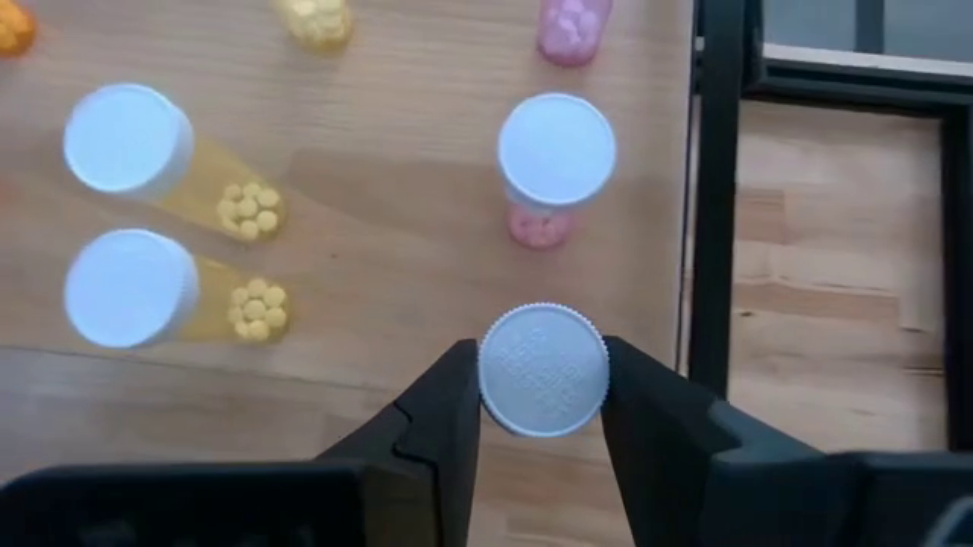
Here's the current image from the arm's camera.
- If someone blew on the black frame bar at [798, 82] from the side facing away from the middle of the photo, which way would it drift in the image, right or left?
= left
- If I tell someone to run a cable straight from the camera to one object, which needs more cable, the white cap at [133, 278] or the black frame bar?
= the black frame bar
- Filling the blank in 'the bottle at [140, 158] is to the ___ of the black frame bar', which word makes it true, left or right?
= left
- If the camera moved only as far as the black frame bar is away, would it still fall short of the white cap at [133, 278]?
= no
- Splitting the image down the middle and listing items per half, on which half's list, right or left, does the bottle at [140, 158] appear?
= left
